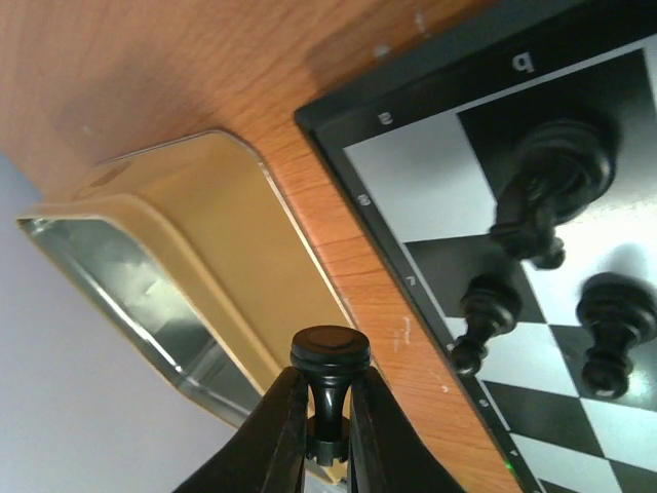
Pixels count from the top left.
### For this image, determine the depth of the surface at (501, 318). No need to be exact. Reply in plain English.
It's 4 in away.

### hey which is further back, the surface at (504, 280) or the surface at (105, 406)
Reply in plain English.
It would be the surface at (105, 406).

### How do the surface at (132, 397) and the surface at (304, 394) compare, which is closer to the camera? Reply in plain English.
The surface at (304, 394) is nearer the lens.

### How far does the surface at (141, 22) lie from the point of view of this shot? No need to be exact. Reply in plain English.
The camera is 6 in from the surface at (141, 22).

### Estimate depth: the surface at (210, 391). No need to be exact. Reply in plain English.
12 in, roughly.

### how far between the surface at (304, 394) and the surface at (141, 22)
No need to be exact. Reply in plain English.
I'd say 6 in.

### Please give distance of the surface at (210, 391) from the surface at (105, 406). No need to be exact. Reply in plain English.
roughly 10 in

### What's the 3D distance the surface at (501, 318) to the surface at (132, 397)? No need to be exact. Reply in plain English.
It comes to 20 in.

